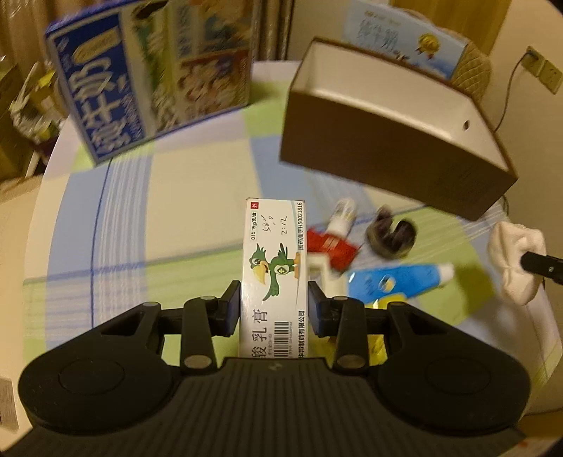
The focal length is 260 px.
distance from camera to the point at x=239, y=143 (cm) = 36.8
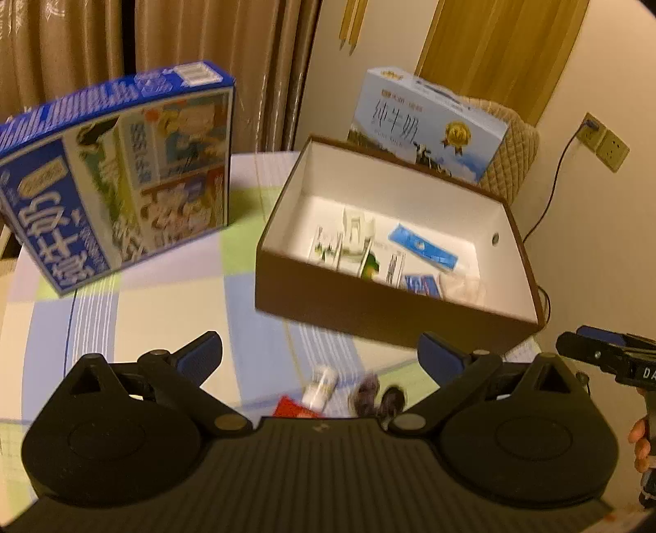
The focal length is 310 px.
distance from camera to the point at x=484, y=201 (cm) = 44.9
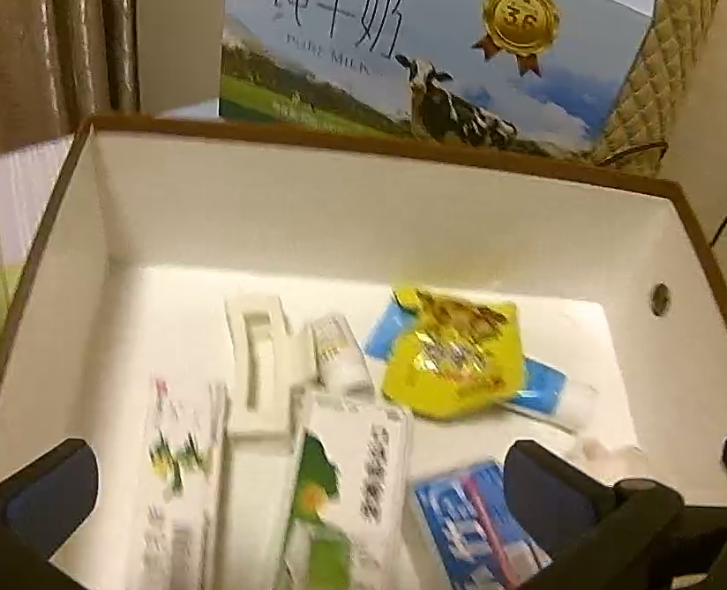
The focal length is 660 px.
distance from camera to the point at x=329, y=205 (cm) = 36.1
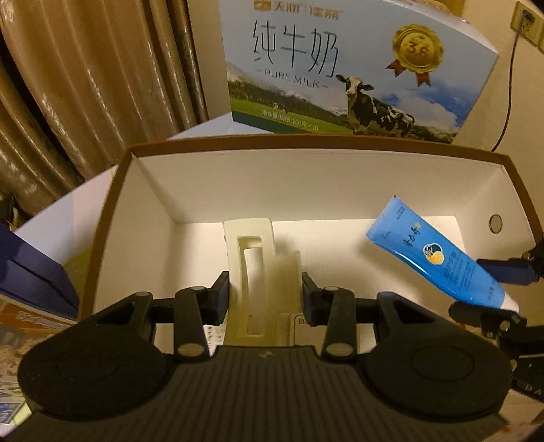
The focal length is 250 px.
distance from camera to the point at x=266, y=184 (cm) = 20.0
